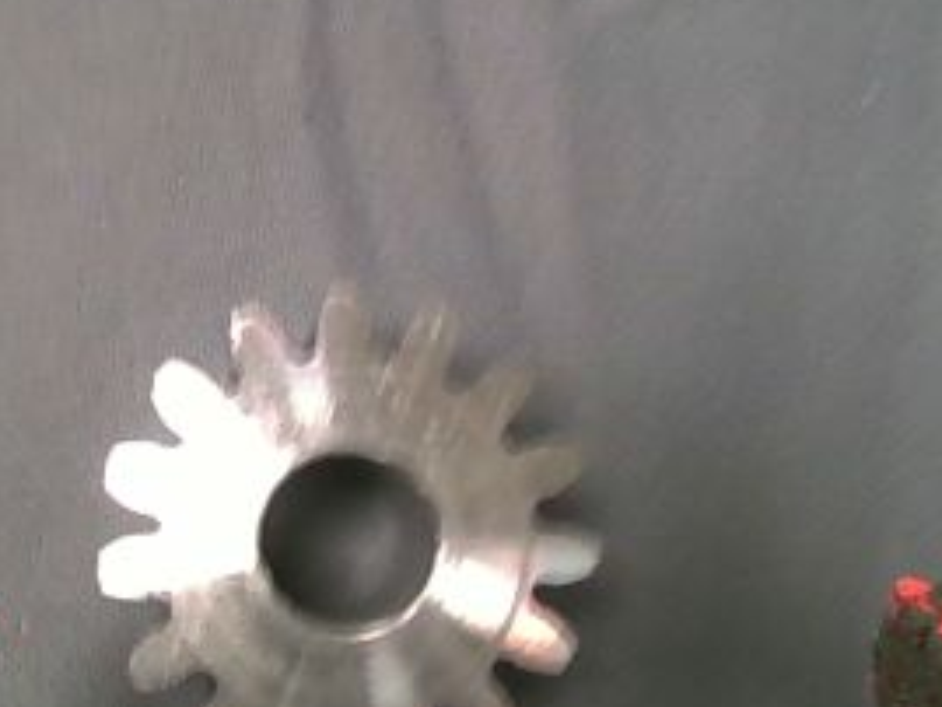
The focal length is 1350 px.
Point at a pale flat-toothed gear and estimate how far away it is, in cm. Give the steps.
Location: (337, 680)
Edges: (146, 687), (506, 431)
Size in the image = √((506 − 146)² + (687 − 431)²) = 442 px
True size ≈ 4.1 cm
Depth = focal length × true size ÷ size in the image = 1350 × 4.1 ÷ 442 = 12.5 cm
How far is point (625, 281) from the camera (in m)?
0.146
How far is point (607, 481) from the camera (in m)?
0.143
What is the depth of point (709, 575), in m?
0.143
